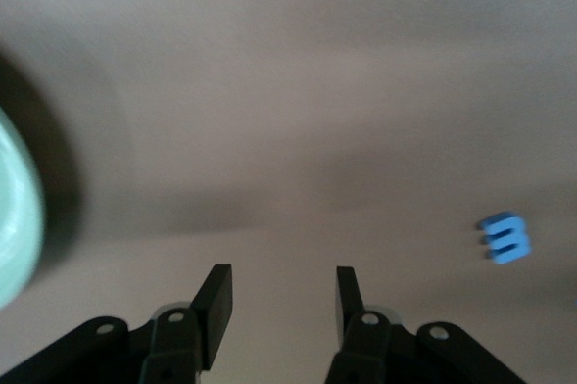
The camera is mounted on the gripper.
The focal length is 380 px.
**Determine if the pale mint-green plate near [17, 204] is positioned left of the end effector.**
yep

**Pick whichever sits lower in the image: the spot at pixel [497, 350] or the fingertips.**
In the image, the spot at pixel [497, 350] appears lower than the fingertips.

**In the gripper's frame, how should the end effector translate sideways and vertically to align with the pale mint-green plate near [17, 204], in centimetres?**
The gripper should go 15.9 cm left and 2.8 cm up.

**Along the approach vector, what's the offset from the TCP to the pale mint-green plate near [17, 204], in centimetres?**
About 5.8 cm along the axis.

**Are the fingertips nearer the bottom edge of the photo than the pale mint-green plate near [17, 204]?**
Yep.

